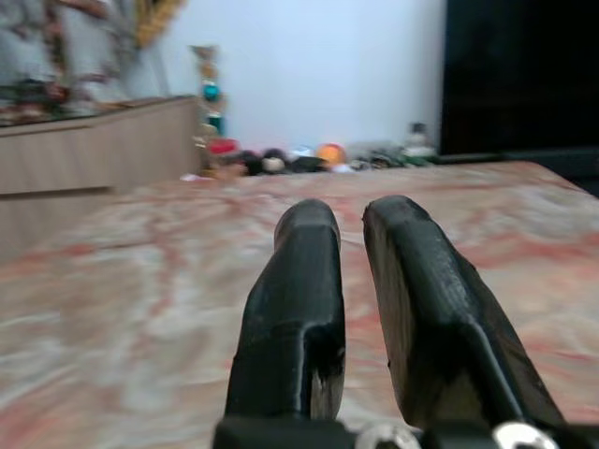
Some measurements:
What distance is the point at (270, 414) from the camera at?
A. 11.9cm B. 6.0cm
B
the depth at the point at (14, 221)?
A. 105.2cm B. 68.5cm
A
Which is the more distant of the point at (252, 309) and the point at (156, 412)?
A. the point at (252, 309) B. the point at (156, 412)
B
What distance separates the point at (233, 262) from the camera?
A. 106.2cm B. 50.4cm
B
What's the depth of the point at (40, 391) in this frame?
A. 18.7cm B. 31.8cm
B
